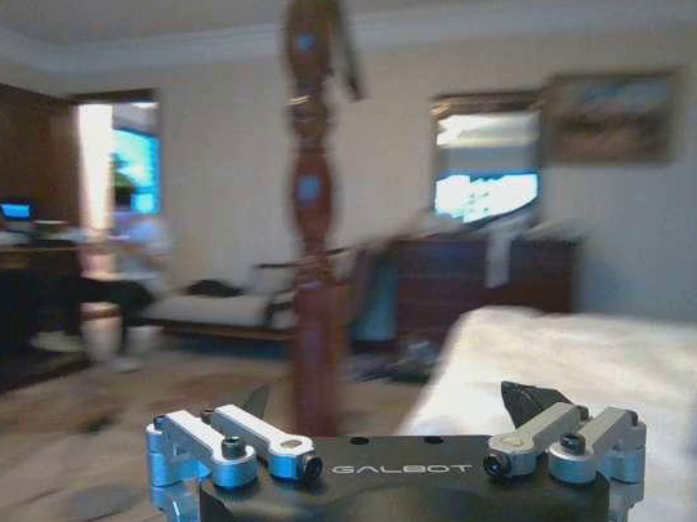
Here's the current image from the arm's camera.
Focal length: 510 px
Prompt: Please tell me the depth of the post at (x=312, y=218) as seen from the camera. [m] Leave out the unit.
Response: 0.78

Prompt: What distance separates point (x=94, y=155) from the camera in m? Leave out the unit.
Response: 4.75

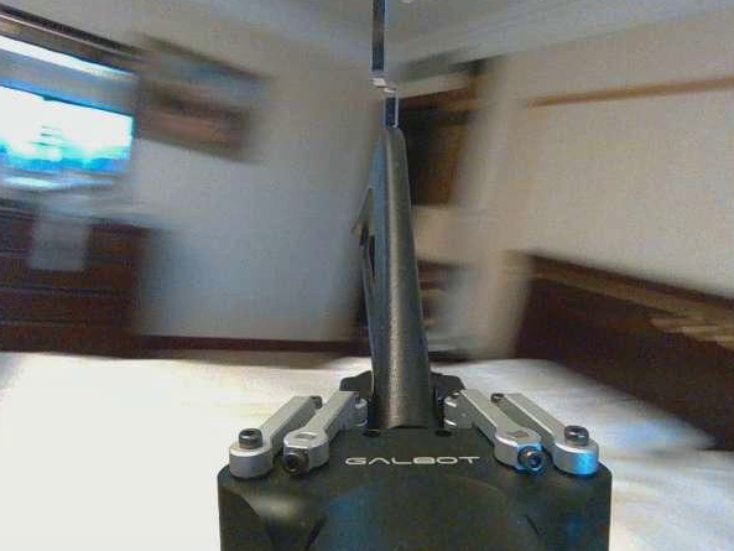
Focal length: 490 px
Prompt: Please tell me the depth of point (x=718, y=94) as seen from the camera. [m] Leave out the unit.
Response: 1.86

Prompt: What distance separates point (x=691, y=258) from the camera in m? Leave out the unit.
Response: 1.85

